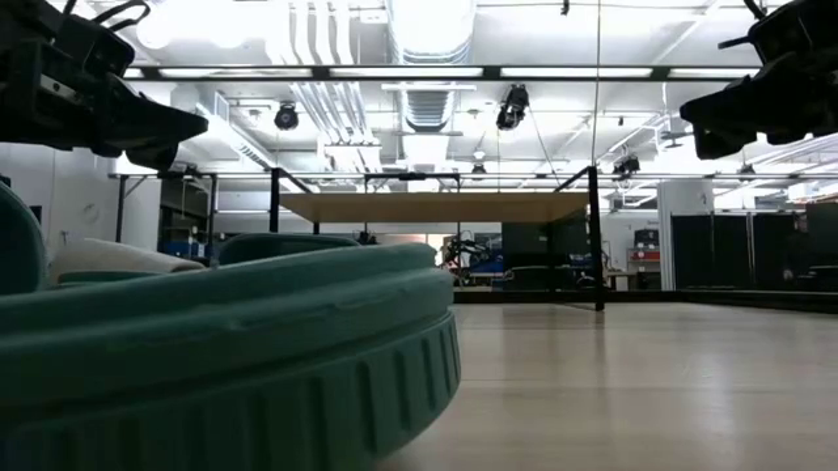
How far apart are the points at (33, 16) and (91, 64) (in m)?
0.075
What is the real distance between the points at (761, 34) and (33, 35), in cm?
65.1
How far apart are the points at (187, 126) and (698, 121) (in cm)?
44.2
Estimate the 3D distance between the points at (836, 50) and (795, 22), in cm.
3.7
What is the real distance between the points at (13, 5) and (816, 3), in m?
0.670
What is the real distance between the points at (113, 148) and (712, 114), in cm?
50.6
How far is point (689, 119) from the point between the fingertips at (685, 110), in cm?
0.9
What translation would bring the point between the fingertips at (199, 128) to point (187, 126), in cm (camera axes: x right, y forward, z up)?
-0.7, -0.6, 0.1
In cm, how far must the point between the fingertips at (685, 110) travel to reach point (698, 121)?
1.4
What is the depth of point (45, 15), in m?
0.393
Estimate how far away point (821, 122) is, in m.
0.339
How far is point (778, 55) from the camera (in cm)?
37.2
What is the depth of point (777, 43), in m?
0.369
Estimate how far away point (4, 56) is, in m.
0.295
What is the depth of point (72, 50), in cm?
36.5
